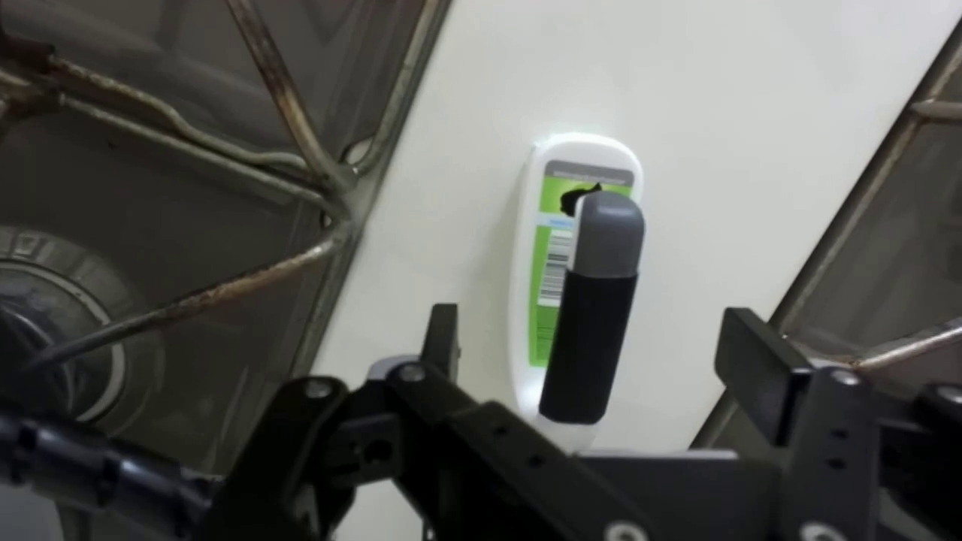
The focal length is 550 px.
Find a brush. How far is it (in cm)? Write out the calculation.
Pixel: (583, 289)
Endpoints: (579, 423), (606, 190)
Size in the image = sqrt((606 - 579)^2 + (423 - 190)^2) = 235 px
Real size: about 6.6 cm
Distance = focal length * real size / size in the image = 550 * 6.6 / 235 = 15.4 cm
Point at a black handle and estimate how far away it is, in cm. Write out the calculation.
Pixel: (591, 334)
Endpoints: (572, 423), (616, 194)
Size in the image = sqrt((616 - 572)^2 + (423 - 194)^2) = 233 px
Real size: about 6.6 cm
Distance = focal length * real size / size in the image = 550 * 6.6 / 233 = 15.6 cm
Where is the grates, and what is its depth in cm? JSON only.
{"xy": [286, 95], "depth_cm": 15.6}
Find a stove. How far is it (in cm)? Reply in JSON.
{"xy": [713, 121], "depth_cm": 20.1}
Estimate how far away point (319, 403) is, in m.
0.11
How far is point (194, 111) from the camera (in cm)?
20.1
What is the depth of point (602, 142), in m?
0.20
